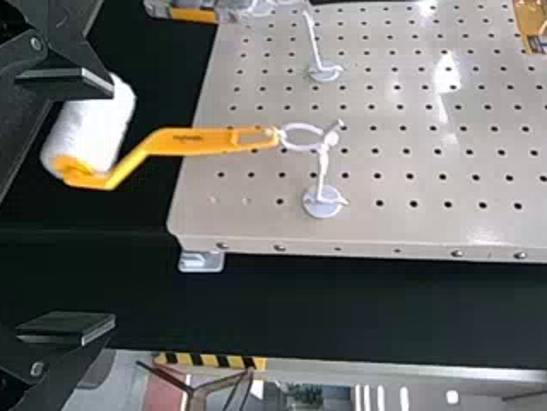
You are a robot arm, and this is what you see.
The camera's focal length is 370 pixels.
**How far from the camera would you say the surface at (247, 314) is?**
35 centimetres

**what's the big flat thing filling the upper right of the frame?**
It's a light grey pegboard panel with rows of small holes.

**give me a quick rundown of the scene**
A paint roller with a yellow-orange handle and a white fluffy cover hangs from a white hook on a light perforated panel. Another white hook is mounted further up, and black gripper fingers show at the left edge. There's a dark surface around the panel and a bit of room visible along the bottom, with yellow and black striped tape.

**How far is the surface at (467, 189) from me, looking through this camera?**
32 centimetres

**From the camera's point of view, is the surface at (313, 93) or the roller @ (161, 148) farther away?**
The surface at (313, 93)

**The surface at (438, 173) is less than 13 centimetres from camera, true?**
No

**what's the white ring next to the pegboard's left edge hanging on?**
a white hook

